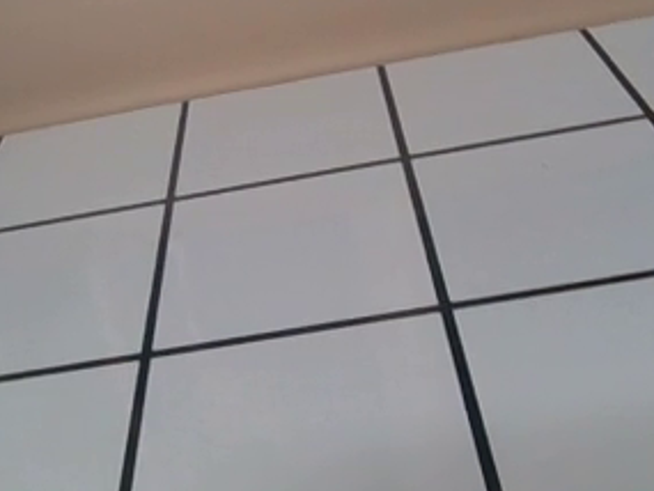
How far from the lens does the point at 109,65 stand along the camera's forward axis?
19.31 inches

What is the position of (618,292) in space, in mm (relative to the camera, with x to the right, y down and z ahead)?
(91, 15, 287)

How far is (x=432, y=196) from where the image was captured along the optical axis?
0.352m

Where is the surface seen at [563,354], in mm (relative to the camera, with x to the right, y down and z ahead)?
(69, 32, 269)

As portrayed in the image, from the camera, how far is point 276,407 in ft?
0.883

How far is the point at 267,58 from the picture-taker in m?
0.493

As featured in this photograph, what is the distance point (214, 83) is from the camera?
1.635 feet

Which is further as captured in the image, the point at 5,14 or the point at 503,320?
the point at 5,14

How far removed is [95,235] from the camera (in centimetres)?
36.9

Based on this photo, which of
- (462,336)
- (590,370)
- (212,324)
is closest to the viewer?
(590,370)

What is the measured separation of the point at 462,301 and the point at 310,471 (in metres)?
0.082

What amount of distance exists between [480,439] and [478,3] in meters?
0.302

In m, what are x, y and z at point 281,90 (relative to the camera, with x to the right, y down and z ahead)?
(-0.023, -0.077, 0.453)

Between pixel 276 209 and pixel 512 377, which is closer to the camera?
pixel 512 377

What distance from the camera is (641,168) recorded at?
343 mm

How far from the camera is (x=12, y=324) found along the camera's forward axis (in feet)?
1.068

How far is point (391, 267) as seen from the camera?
31.8 cm

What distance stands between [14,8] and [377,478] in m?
0.346

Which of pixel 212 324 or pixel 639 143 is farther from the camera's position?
pixel 639 143

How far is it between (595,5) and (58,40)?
286mm

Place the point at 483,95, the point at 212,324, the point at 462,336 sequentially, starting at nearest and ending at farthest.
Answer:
the point at 462,336
the point at 212,324
the point at 483,95

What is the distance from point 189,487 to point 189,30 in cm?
30.0
